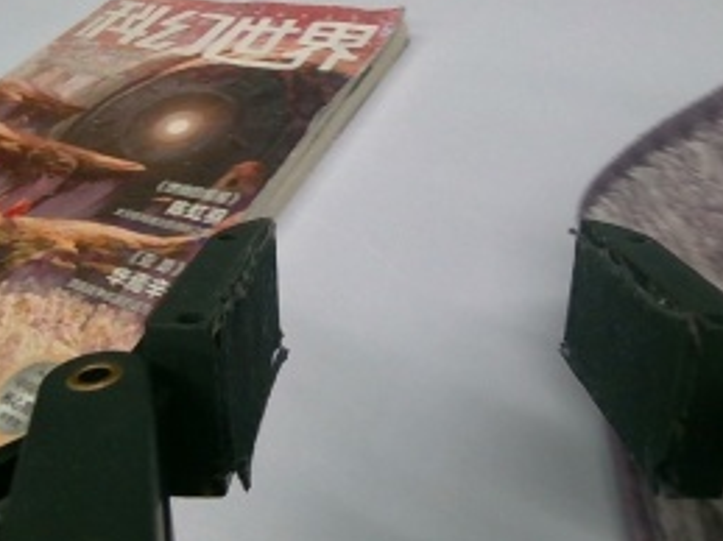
### distance camera pixel (445,68)
27.7 centimeters

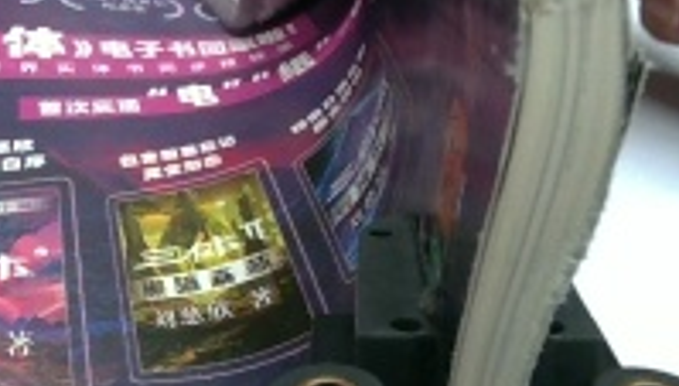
### distance camera pixel (182,360)
14.9 centimeters

